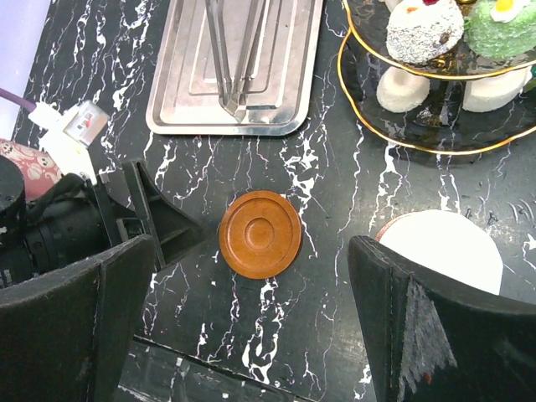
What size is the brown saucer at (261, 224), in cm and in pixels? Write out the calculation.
Actual size ≈ 10.7 cm
Opposite edges: (260, 191), (260, 278)
Size in the image = 278 − 191 = 87 px
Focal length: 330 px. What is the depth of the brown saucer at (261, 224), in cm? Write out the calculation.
Distance from the camera = focal length × actual size / size in the image = 330 × 10.7 / 87 = 40.6 cm
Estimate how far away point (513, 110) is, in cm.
34.1
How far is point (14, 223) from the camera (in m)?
0.216
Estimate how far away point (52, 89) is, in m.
0.621
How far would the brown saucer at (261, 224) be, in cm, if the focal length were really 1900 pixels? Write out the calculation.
Distance from the camera = focal length × actual size / size in the image = 1900 × 10.7 / 87 = 233.7 cm
